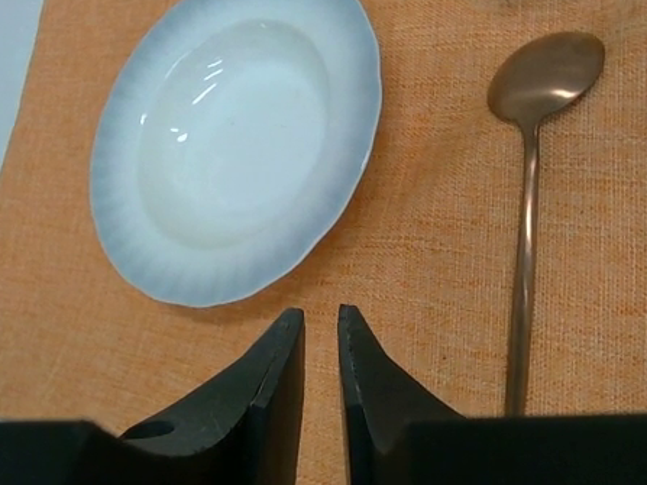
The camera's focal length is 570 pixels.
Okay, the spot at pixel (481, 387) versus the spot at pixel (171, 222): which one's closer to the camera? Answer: The spot at pixel (481, 387).
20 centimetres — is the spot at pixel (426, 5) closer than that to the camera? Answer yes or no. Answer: No.
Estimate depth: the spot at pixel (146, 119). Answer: 33.0 centimetres.
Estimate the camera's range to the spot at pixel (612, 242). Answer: 21.2 centimetres.
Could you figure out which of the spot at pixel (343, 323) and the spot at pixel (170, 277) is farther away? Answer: The spot at pixel (170, 277).
